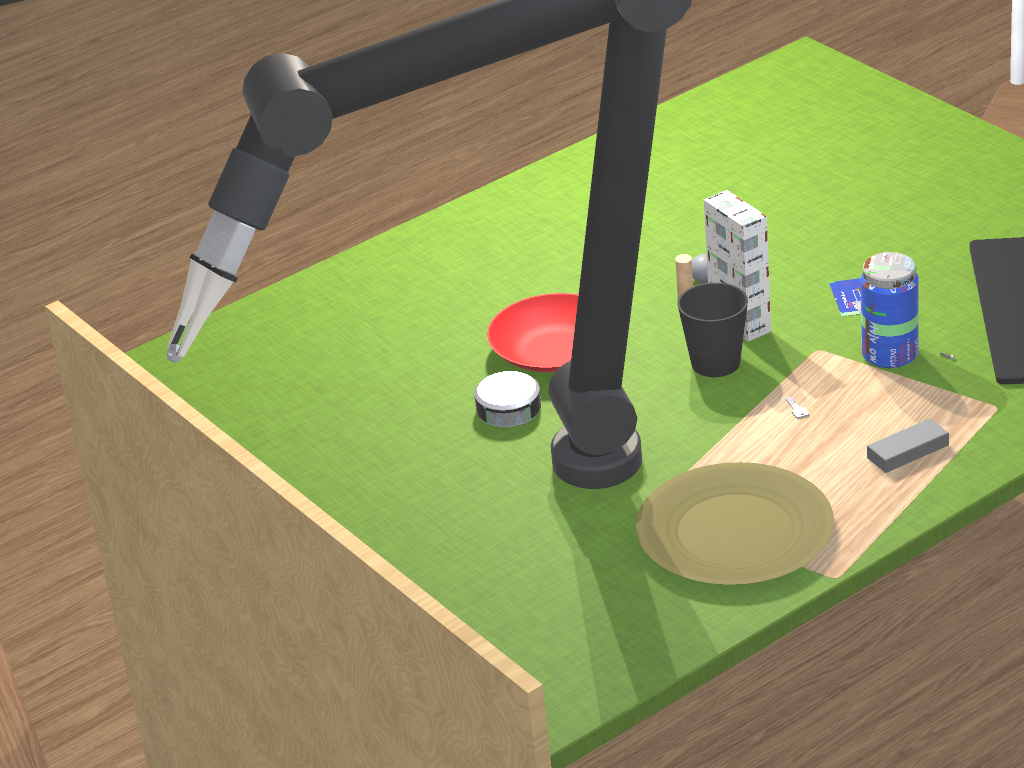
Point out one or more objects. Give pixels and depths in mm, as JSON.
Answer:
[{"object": "cup", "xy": [714, 327], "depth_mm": 3459}, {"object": "cylinder", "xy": [683, 273], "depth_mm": 3623}]

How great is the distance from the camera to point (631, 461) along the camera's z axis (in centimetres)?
333.8

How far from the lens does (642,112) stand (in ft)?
10.12

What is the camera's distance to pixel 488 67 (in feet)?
19.78

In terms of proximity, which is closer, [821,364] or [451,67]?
[451,67]

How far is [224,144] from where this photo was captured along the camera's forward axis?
5.84 m

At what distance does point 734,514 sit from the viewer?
326.8cm

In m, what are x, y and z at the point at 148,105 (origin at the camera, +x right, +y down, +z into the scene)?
(-0.817, -0.626, 6.021)

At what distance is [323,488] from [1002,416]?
865 mm

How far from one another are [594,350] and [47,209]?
2.68m

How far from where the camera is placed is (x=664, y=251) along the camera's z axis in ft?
12.41

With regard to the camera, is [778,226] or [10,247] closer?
[778,226]

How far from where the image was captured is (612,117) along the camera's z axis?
10.148 feet

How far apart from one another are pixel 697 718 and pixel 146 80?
8.326 feet

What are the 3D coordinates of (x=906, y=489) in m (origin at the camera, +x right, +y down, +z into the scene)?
(0.484, 0.129, 3.286)

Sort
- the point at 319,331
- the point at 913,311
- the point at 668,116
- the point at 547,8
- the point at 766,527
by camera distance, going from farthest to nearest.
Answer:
the point at 668,116, the point at 319,331, the point at 913,311, the point at 766,527, the point at 547,8

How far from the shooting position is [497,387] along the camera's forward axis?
3.48 meters

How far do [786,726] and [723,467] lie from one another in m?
0.95
